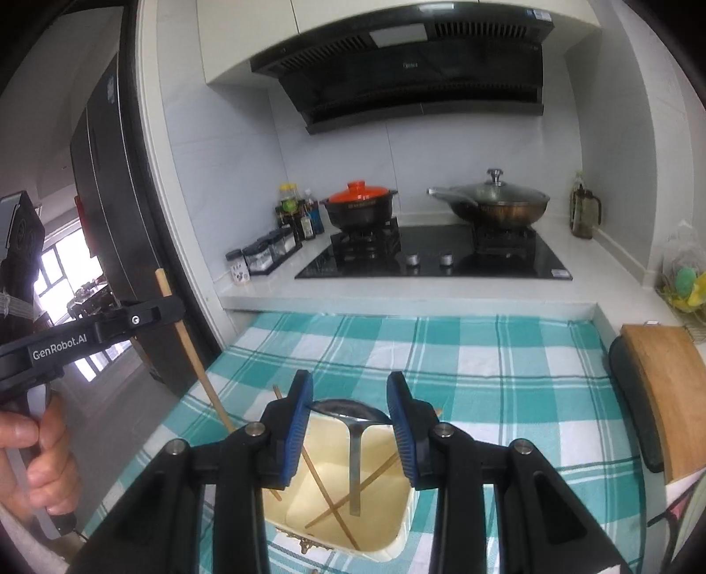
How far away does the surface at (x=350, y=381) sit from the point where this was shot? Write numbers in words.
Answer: eighteen inches
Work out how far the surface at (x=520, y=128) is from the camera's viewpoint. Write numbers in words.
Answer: twenty-six inches
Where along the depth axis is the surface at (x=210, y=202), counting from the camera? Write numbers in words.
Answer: twenty-nine inches
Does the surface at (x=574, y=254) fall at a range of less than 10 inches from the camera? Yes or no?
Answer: no
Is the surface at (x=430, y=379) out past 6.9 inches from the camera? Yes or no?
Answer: yes
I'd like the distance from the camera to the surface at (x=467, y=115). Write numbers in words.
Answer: twenty-nine inches
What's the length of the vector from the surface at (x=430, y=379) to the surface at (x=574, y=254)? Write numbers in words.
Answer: twenty-four inches
